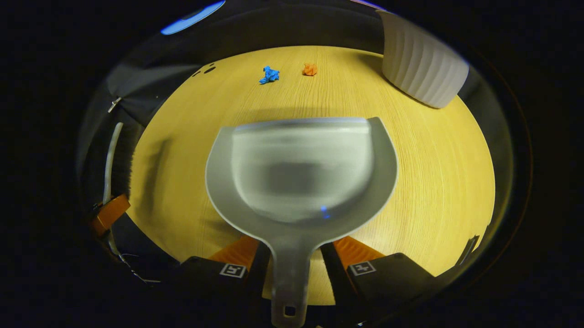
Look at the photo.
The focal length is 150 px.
How far into the scene is the surface at (247, 269), counting from the camera? Answer in cm. Number only.
6.8
Need to know if the orange scrap at (310, 69) is further from the camera than the grey dustpan at (301, 173).
yes
farther from camera: the surface at (244, 134) than the surface at (285, 96)?
no
distance from camera to the surface at (191, 97)? Answer in cm. Number only.
27.8
Camera-wise, the surface at (255, 158) or the blue scrap at (269, 75), which is closer?
surface at (255, 158)
For this image, determine the depth of the surface at (273, 102). Answer in cm. Number only.
21.8
Checking: how far is the orange scrap at (310, 69) from the grey dustpan at (301, 173)? Answer in cm. Number only.
24.2
